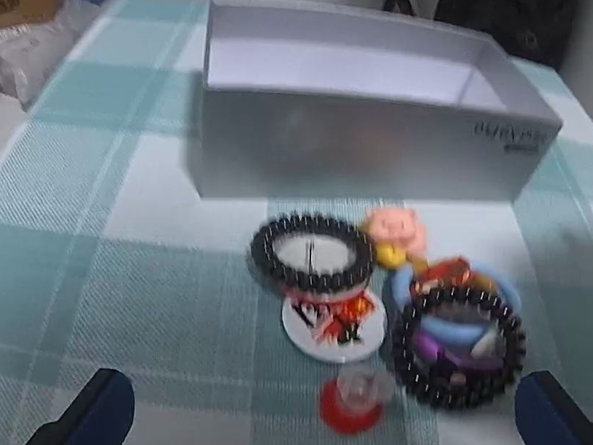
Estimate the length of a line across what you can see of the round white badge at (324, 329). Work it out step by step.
Actual span ≈ 4.1 cm
Opposite edges: (286, 333), (385, 323)
Span in pixels = √((385 - 286)² + (333 - 323)²) = 100 px
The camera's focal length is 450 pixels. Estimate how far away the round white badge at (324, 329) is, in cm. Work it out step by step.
Distance = focal length · actual span / span in pixels = 450 · 4.1 / 100 = 18.4 cm
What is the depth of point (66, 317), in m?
0.159
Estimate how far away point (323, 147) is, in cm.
19.9
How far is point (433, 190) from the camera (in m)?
0.235
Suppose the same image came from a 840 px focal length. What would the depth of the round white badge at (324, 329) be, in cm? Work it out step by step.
Distance = focal length · actual span / span in pixels = 840 · 4.1 / 100 = 34.4 cm
